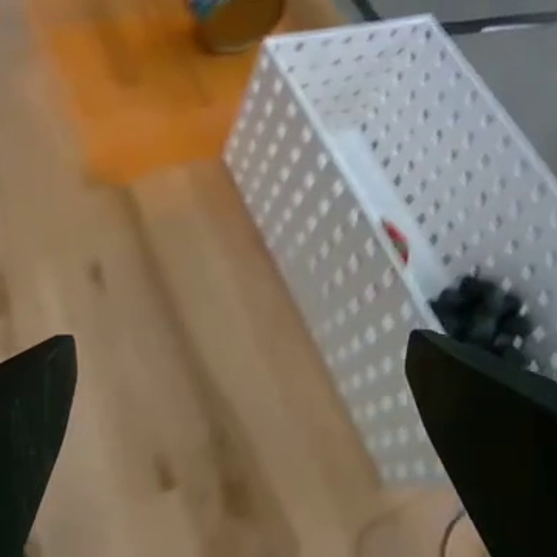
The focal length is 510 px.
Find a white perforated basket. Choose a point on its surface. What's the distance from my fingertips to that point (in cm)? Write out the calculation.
Where the fingertips would meet: pixel (255, 359), depth: about 10.9 cm
White perforated basket: pixel (375, 140), depth: about 44.1 cm
Forward = object depth - fingertip depth = 44.1 - 10.9 = 33.2 cm
Right of the fingertips: about 13.8 cm
Down from the fingertips: about -13.5 cm
Distance = sqrt(forward^2 + right^2 + down^2) = sqrt(33.2^2 + 13.8^2 + (-13.5)^2) = 38.4 cm
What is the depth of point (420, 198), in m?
0.41
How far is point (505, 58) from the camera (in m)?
1.94
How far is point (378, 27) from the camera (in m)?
0.35
